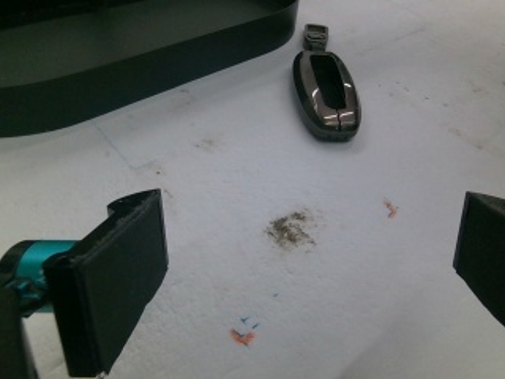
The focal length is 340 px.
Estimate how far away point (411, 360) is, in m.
0.133
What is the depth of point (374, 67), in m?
0.280
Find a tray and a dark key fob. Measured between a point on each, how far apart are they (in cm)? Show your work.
Tray: at (51, 60), depth ≈ 24.0 cm
Dark key fob: at (324, 81), depth ≈ 22.7 cm
Difference across the image ≈ 19.2 cm
Depth difference = 24.0 - 22.7 = 1.3 cm
Straight-line distance = sqrt(difference across the image^2 + depth difference^2) = sqrt(19.2^2 + 1.3^2) = 19.2 cm
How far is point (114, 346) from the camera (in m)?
0.070
